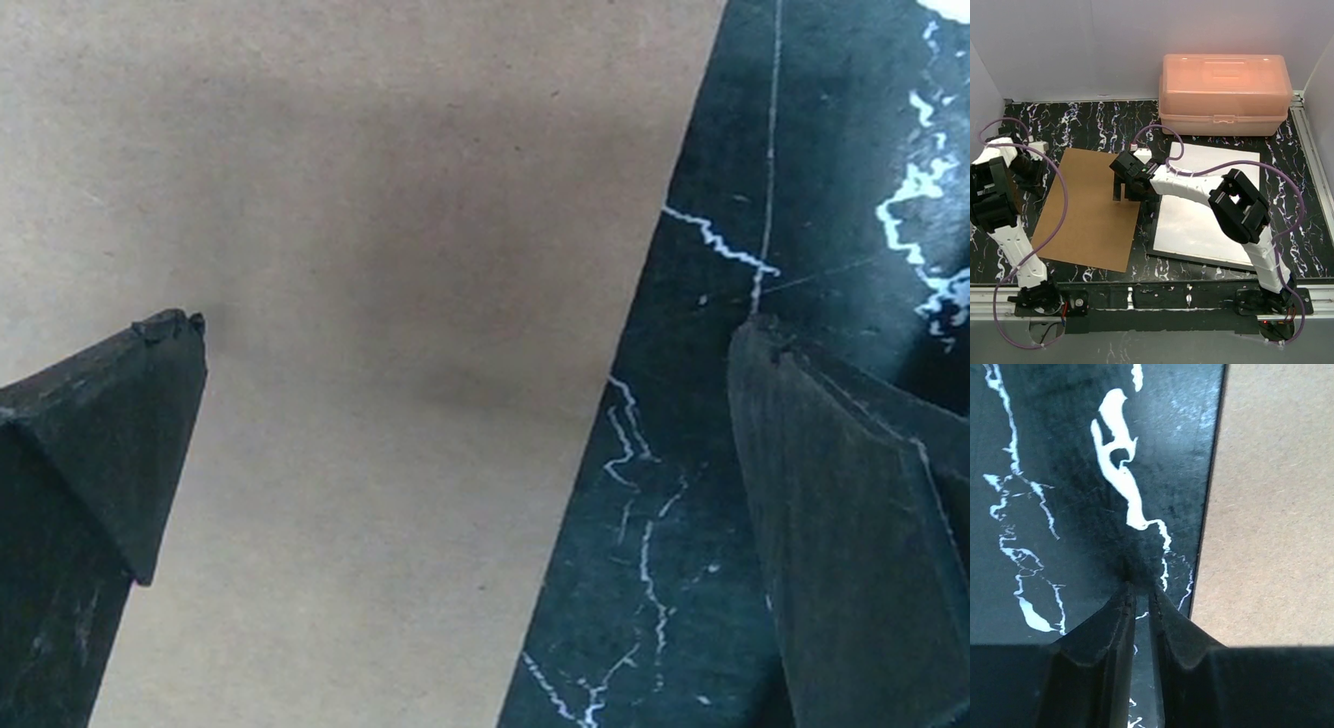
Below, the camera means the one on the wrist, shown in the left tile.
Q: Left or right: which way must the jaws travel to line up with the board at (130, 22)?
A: left
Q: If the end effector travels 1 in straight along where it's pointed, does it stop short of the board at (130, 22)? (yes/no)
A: yes
